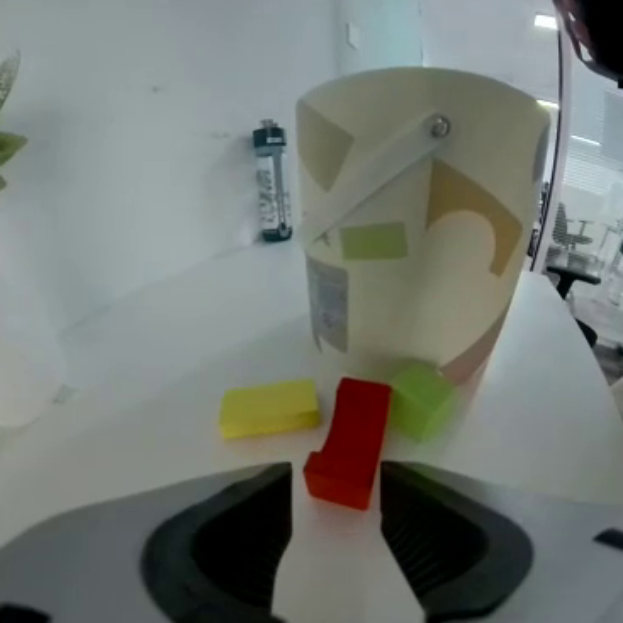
> From this photo, how wide is the yellow flat block (m)? No need to be exact. Just the number.
0.03
> From where this photo was taken, how far away is the white worktop (m)? No need to be exact. Just the number.
0.17
> Length of the yellow flat block (m)? No need to be exact. Just the number.
0.06
> Estimate how far from the lens the cream paper bucket is. Answer in m. No need to be exact. Just the number.
0.12
